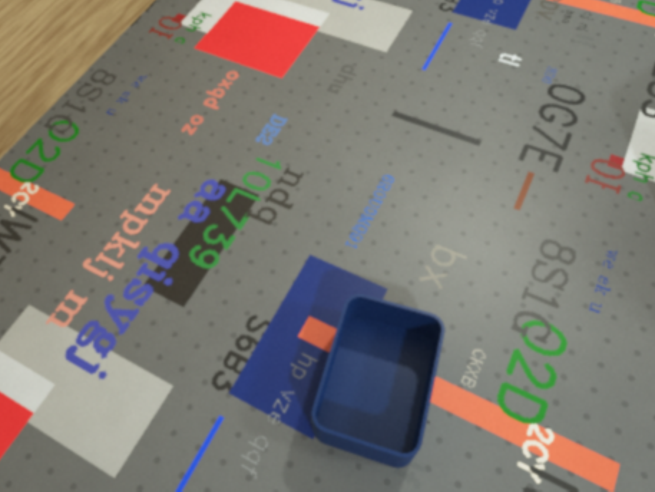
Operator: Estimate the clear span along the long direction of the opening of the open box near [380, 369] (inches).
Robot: around 3.1 in
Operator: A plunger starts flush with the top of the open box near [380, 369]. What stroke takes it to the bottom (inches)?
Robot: around 1.1 in
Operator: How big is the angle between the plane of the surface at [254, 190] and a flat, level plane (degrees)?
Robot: around 0°
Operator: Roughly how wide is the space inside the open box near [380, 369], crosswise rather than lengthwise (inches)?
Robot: around 2.1 in
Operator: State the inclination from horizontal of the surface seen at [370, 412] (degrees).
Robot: around 0°
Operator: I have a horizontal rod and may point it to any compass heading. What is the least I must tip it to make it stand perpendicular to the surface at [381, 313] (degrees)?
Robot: around 0°
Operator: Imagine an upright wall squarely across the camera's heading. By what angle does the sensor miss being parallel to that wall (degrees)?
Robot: around 60°
